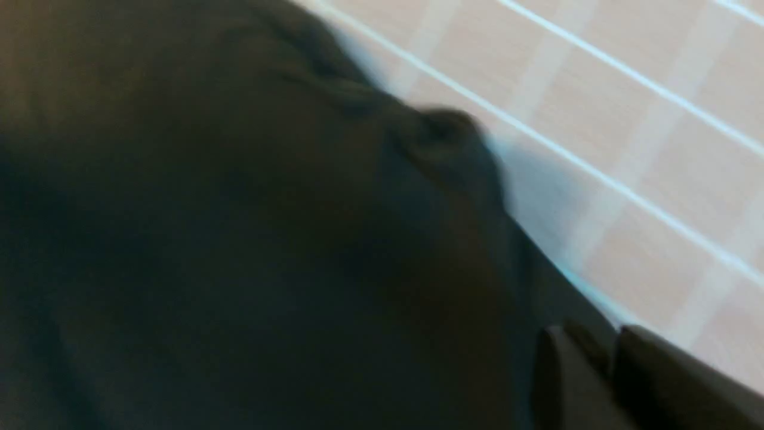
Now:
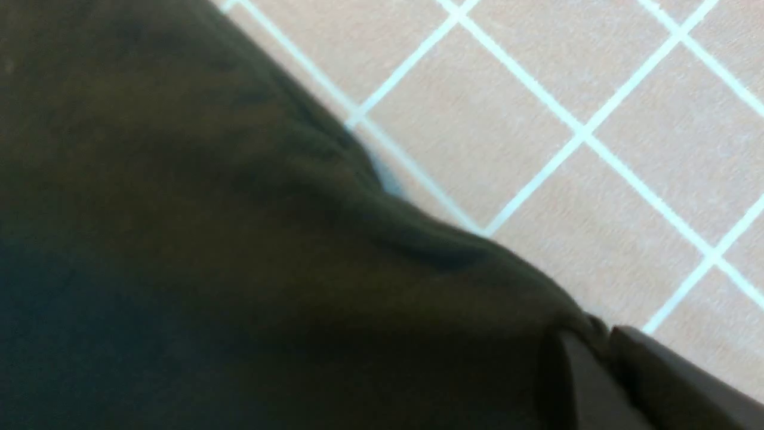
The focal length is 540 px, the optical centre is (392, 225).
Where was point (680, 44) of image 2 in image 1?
out of view
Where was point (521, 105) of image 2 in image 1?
out of view
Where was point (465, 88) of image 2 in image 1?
out of view
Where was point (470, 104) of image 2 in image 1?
out of view
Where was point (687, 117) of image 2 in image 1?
out of view
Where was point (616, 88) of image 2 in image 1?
out of view
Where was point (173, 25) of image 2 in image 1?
out of view
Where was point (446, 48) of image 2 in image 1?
out of view
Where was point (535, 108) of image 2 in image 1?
out of view
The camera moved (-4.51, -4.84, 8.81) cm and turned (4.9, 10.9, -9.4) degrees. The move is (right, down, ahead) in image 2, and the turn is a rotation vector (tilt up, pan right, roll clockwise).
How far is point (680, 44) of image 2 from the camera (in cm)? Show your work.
In image 1: out of view, so can't triangulate
Depth ≈ 15.5 cm
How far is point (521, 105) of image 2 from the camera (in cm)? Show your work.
In image 1: out of view, so can't triangulate
Depth ≈ 15.3 cm
